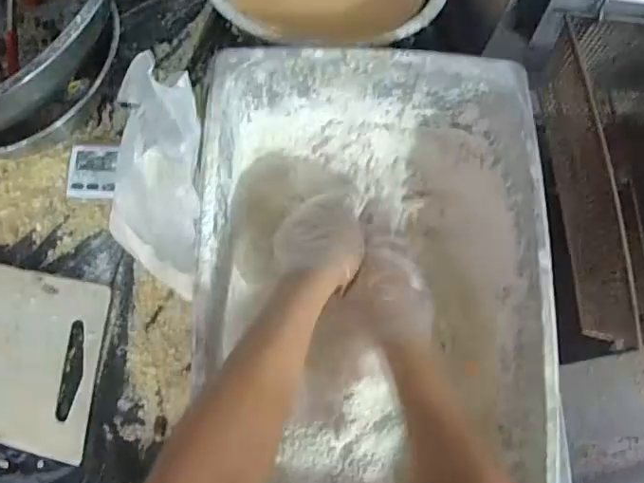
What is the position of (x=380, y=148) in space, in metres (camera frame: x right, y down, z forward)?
(0.067, -0.106, 0.664)

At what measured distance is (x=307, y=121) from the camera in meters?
0.671

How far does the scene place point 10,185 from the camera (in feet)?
2.174

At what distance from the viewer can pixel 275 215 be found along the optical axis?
668 millimetres

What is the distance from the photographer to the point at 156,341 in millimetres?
628

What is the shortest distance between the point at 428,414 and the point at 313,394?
0.161 meters

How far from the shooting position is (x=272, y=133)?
672 mm

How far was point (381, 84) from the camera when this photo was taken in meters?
0.616

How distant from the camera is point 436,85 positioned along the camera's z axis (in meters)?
0.608

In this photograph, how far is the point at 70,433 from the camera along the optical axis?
0.596 m

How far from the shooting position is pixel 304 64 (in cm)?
58.6

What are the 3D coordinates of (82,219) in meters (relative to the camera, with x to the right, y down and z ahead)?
(-0.291, -0.029, 0.669)

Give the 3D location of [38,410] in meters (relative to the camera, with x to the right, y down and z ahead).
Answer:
(-0.331, 0.191, 0.600)

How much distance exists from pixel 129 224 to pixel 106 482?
0.292 metres
